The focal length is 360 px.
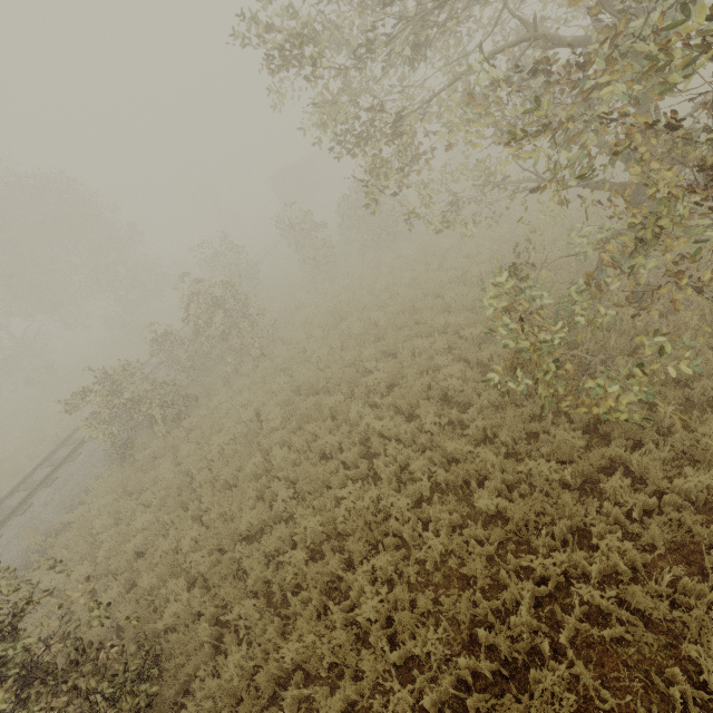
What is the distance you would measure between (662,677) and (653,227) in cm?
509

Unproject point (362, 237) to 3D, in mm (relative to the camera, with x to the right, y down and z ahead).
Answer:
(366, -7088, 21297)

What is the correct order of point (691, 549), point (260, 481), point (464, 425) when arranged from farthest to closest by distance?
point (260, 481) > point (464, 425) > point (691, 549)

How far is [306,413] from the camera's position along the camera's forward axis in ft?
33.1

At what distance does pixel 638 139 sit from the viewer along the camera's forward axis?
3.58 metres

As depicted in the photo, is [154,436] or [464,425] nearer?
[464,425]

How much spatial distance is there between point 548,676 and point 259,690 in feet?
14.1

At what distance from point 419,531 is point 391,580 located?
93 centimetres

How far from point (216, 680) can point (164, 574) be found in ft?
9.34

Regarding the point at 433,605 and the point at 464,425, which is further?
the point at 464,425

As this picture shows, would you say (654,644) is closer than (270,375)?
Yes

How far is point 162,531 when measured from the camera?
352 inches

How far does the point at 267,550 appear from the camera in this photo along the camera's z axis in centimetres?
701

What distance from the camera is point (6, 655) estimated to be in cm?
407

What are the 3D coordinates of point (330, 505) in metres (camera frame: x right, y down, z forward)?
(-0.55, 3.14, 7.53)

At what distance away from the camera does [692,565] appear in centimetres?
470

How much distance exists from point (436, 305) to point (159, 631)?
11061 millimetres

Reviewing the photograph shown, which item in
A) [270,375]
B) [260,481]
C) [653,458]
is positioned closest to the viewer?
[653,458]

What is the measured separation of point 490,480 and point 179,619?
6.40m

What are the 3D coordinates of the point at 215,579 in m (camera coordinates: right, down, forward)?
(-2.67, 4.23, 6.76)

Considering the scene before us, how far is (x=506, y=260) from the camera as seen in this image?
12688 mm

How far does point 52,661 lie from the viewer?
4.17 meters

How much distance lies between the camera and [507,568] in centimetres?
545
